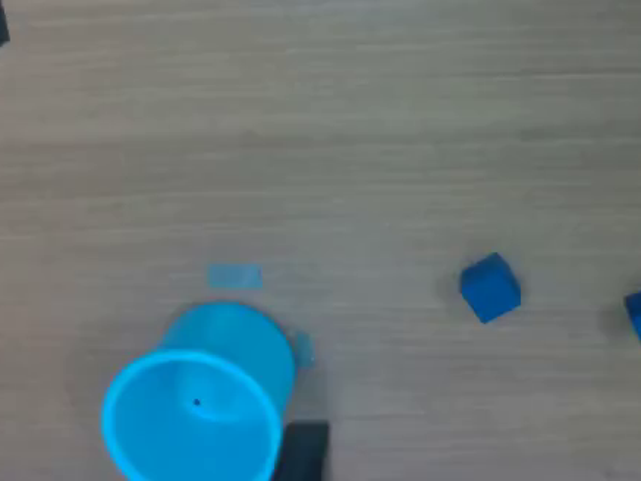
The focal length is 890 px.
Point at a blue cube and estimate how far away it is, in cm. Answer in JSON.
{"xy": [489, 286], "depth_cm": 49.7}
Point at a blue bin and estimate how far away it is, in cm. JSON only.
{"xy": [192, 411], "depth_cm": 55.9}
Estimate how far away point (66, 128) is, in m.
0.523
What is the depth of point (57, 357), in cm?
57.0
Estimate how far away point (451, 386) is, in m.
0.548
